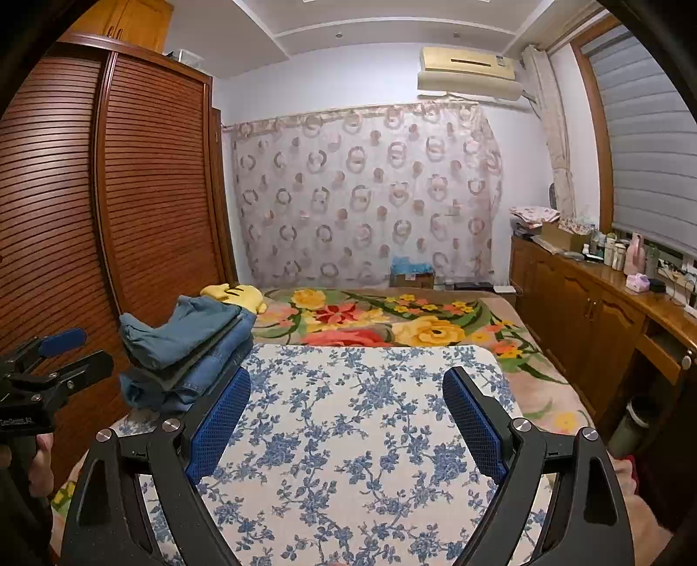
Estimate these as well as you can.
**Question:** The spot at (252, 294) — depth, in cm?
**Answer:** I'd say 134 centimetres.

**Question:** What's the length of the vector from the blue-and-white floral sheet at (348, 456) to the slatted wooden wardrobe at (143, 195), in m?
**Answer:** Roughly 1.11 metres in a straight line.

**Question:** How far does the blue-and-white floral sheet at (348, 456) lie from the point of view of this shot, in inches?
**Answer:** About 12 inches.

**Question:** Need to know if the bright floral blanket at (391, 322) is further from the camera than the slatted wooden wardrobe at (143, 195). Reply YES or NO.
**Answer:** YES.

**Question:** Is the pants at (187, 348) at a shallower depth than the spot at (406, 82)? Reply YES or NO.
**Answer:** YES.

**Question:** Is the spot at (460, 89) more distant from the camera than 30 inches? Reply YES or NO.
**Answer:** YES.

